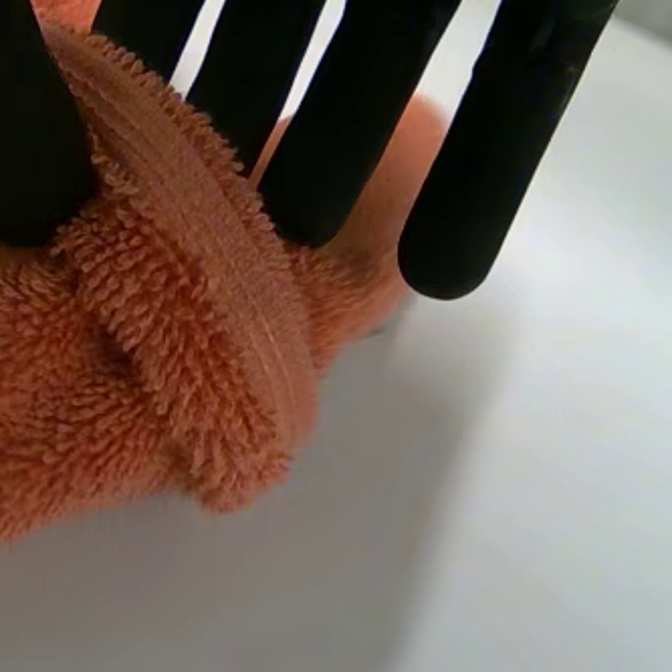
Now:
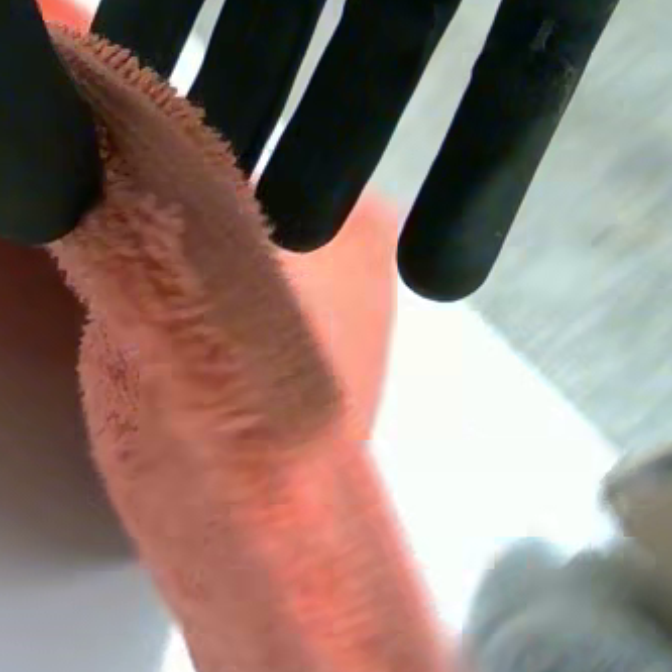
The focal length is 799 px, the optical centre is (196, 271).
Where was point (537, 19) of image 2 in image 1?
on the gripper
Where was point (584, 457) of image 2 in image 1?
out of view
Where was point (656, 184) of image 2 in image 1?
out of view
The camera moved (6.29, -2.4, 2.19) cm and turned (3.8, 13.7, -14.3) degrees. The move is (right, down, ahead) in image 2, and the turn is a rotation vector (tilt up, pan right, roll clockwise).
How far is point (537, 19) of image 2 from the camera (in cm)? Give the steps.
In image 1: it moves with the camera, so can't triangulate
Estimated depth ≈ 11.3 cm
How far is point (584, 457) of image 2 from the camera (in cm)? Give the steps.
In image 1: out of view, so can't triangulate
Estimated depth ≈ 52.3 cm
